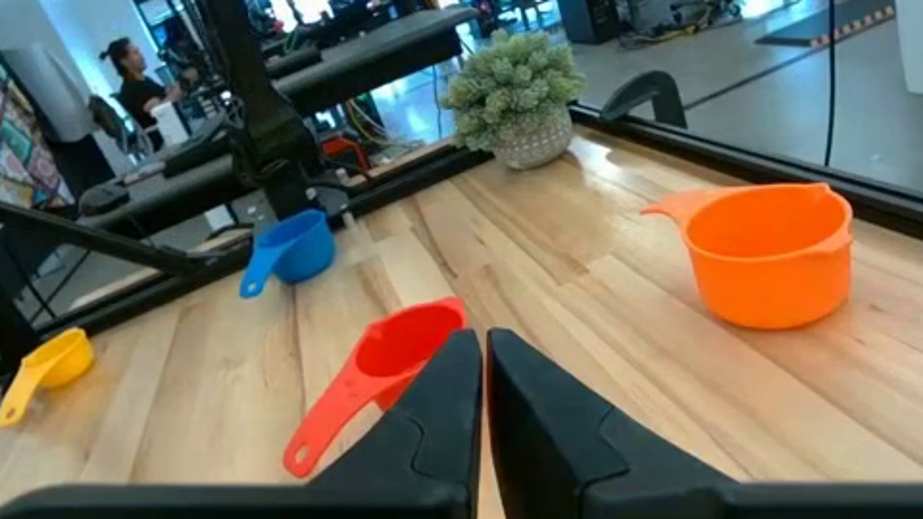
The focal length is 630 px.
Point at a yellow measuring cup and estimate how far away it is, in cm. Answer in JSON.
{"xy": [58, 364], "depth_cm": 63.2}
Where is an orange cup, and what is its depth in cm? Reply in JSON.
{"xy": [768, 233], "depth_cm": 37.8}
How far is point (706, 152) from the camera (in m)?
0.55
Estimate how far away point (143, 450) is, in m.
0.48
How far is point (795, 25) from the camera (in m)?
3.67
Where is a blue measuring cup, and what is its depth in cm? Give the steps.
Location: (293, 248)
Endpoints: (249, 264), (331, 236)
Size in pixels = √((331 - 249)² + (264 - 236)²) = 87 px
True size ≈ 8.8 cm
Depth = focal length × true size / size in pixels = 630 × 8.8 / 87 = 63.7 cm
